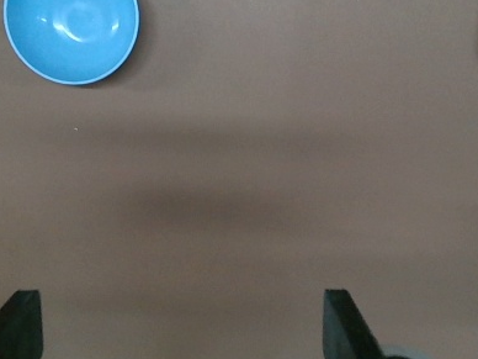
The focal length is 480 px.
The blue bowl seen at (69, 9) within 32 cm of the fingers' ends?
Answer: no
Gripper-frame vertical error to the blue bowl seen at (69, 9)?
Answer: up: 14.8 cm
